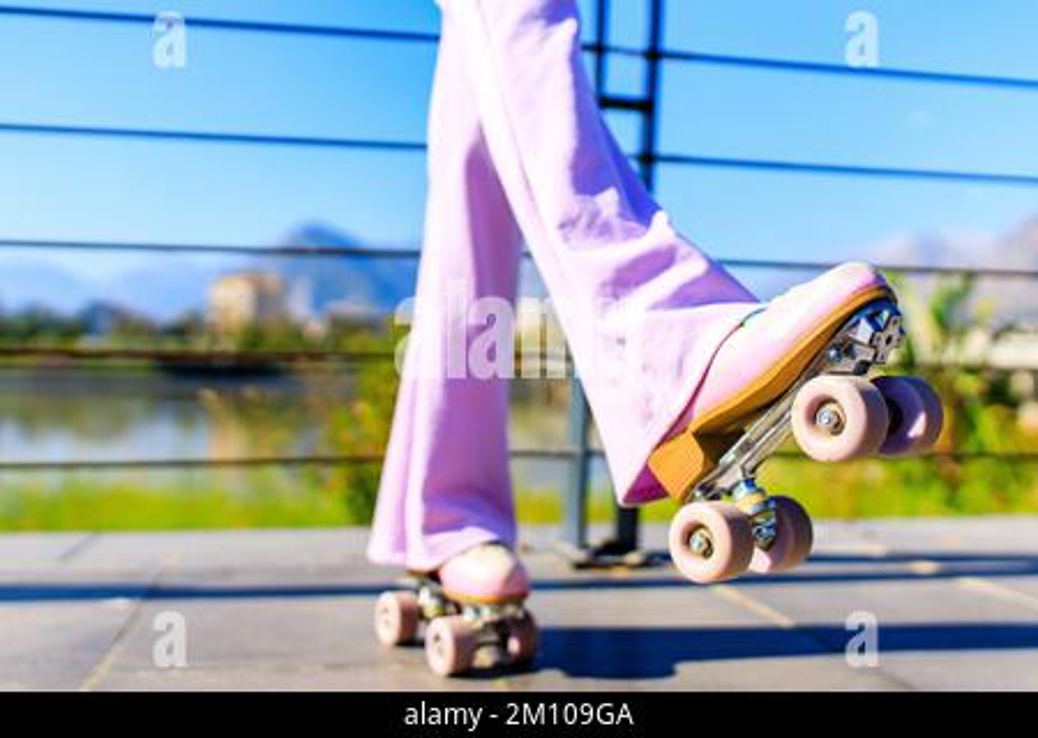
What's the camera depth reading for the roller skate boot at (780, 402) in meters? 1.22
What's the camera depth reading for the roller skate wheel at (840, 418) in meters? 1.17
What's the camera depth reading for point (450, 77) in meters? 1.54
